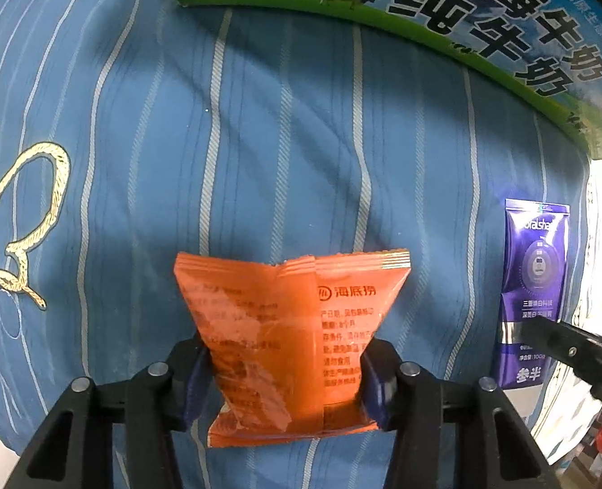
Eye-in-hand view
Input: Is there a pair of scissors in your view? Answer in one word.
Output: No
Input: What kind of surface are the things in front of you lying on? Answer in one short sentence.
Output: They are lying on a blue striped fabric.
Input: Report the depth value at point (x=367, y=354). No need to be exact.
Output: 4 inches
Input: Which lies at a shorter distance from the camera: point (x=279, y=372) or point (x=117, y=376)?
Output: Point (x=279, y=372)
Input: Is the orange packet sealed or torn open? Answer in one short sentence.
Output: The orange packet looks sealed.
